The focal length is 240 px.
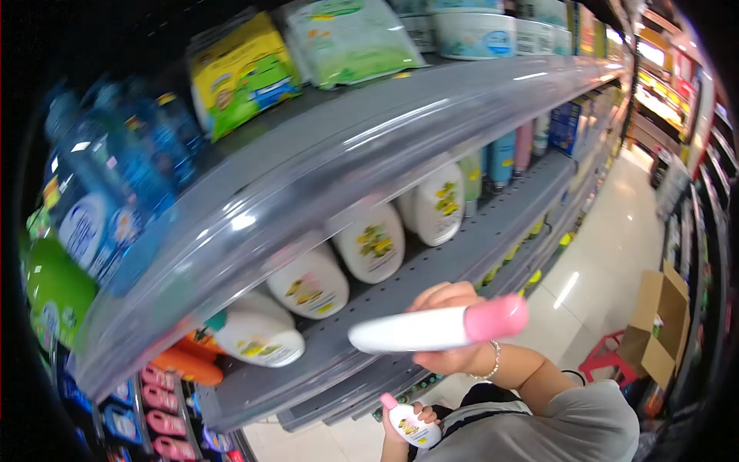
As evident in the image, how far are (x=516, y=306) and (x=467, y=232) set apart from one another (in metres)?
0.241

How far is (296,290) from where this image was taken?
0.757ft

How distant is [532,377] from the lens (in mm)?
250

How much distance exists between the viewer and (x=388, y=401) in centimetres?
38.6

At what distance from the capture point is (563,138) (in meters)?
0.404

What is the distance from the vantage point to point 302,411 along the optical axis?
1.263ft

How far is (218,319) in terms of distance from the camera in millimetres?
164

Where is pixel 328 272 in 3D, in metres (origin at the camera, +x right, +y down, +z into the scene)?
(-0.061, 0.044, 0.256)

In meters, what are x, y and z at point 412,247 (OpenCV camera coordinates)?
(0.040, 0.020, 0.327)

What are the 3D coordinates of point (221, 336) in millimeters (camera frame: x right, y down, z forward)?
(-154, 99, 171)

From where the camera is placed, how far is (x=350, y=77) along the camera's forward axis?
178 mm

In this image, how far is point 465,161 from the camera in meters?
0.282

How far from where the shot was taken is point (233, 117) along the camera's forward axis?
6.83 inches
